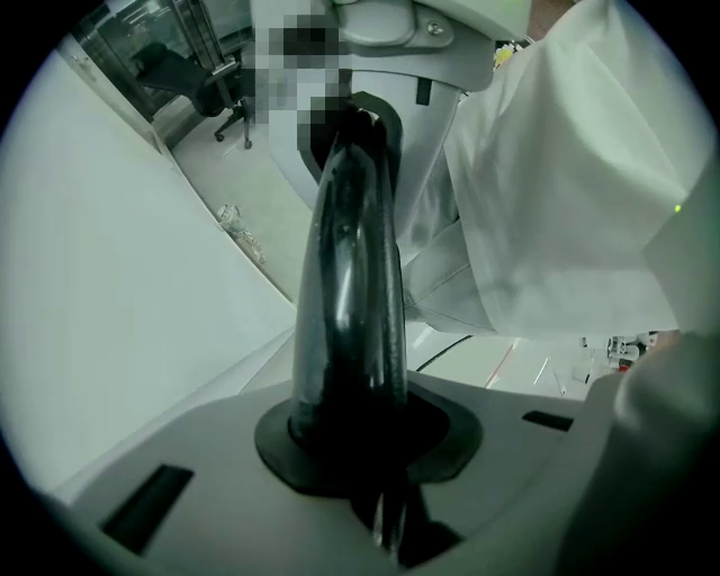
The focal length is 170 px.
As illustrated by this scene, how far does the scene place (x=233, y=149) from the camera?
93.6 centimetres

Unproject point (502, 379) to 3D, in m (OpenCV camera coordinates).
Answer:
(1.279, 0.891, 1.189)

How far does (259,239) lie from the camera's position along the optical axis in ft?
3.128

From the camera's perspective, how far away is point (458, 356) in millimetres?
1132

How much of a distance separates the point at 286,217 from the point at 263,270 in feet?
1.183

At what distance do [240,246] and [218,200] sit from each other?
0.432 meters

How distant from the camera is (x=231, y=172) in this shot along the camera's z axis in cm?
93.0

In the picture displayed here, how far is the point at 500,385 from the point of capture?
1.181 meters

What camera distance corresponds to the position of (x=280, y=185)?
991mm

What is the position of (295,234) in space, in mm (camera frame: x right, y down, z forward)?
(-421, -302, 993)

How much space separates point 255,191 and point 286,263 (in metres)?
0.568

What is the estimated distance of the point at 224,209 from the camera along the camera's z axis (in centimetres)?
76.0

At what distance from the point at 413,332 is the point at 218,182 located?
5.794ft

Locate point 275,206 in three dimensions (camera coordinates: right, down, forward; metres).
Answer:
(-0.573, -0.500, 0.980)

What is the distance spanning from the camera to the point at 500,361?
1203mm

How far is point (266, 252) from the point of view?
956mm

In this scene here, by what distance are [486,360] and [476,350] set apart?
0.170 m

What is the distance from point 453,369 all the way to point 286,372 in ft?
3.841
